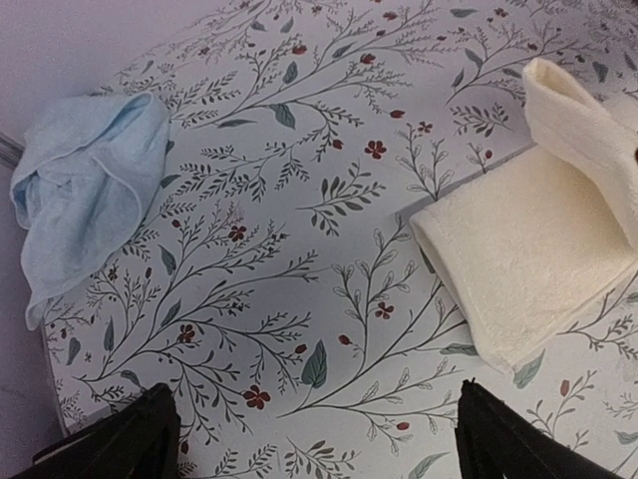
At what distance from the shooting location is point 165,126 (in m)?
0.319

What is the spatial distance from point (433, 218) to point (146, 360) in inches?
9.90

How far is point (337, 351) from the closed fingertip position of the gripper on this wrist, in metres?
0.130

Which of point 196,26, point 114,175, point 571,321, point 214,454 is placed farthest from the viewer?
point 196,26

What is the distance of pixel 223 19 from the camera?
37.1cm

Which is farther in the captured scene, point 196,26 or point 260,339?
point 196,26

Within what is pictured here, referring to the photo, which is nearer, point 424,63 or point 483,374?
point 483,374

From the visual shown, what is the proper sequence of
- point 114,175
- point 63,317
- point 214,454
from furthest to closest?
point 63,317
point 114,175
point 214,454

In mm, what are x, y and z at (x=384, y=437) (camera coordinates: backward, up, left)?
(-194, -134, -45)

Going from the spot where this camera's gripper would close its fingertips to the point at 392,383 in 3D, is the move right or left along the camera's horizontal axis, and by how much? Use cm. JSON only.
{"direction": "right", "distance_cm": 5.0}

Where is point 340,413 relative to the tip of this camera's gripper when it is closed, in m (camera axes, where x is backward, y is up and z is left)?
(-0.112, -0.068, -0.016)

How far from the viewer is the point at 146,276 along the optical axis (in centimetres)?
27.4

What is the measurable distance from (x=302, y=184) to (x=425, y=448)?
21.4 cm

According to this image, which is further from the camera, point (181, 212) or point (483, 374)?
point (181, 212)

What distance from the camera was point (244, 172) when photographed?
0.926 ft

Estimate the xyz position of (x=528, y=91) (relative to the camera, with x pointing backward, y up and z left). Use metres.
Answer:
(-0.133, 0.070, -0.104)

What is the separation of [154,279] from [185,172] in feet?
0.338

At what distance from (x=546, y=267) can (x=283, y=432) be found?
0.216 metres

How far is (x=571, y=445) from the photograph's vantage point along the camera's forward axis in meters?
0.158

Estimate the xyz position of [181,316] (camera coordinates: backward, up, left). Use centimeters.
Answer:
(-25.4, -6.6, 10.8)

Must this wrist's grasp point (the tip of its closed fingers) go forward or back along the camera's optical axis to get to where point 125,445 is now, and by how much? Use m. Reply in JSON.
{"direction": "back", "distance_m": 0.032}

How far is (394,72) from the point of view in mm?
281

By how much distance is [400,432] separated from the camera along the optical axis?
0.634 ft

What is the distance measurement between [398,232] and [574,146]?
133 mm

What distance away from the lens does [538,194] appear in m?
0.214

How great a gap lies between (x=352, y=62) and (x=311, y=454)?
331 mm

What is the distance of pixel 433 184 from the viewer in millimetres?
241
